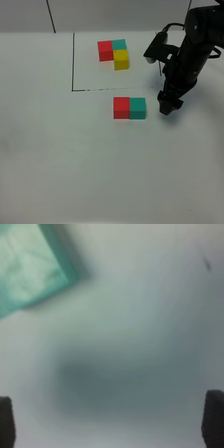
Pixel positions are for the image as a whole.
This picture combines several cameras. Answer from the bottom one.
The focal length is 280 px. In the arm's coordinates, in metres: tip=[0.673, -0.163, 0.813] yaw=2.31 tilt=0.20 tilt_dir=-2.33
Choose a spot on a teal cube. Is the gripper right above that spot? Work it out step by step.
Teal cube: pixel (11, 266)
Spot straight below the gripper: (99, 382)
Error right in the image ~ -0.042 m
Error up in the image ~ 0.058 m
Image right, in the arm's axes = (cos(yaw), sin(yaw)) = (cos(2.31), sin(2.31)) = (-0.674, 0.739)
Image up, in the arm's axes = (-sin(yaw), cos(yaw)) = (-0.739, -0.674)
Move = error right * image right + error up * image up = -0.042 * (-0.674, 0.739) + 0.058 * (-0.739, -0.674) = (-0.015, -0.070) m
Goal = tip + move = (0.673, -0.163) + (-0.015, -0.070) = (0.658, -0.233) m
Length of the move = sqrt((-0.015)**2 + (-0.070)**2) = 0.072 m
Lined up (within 0.02 m)? 0.072 >= 0.02, so no
